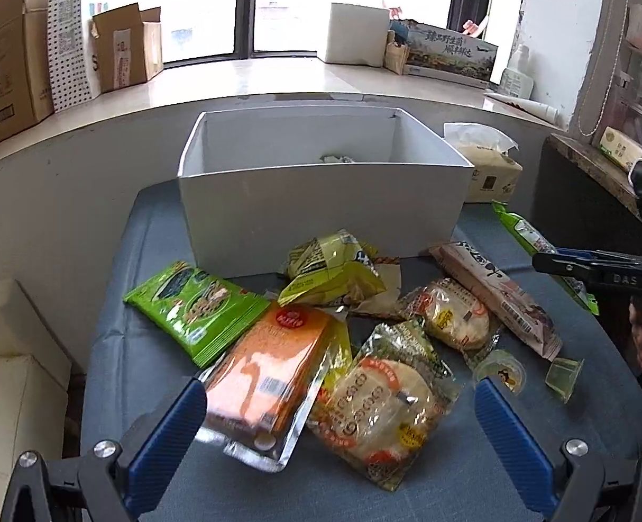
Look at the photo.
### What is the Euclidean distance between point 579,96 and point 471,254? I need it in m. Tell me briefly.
Approximately 0.619 m.

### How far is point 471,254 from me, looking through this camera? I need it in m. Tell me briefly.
Roughly 0.342 m.

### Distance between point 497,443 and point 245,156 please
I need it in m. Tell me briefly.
~0.450 m

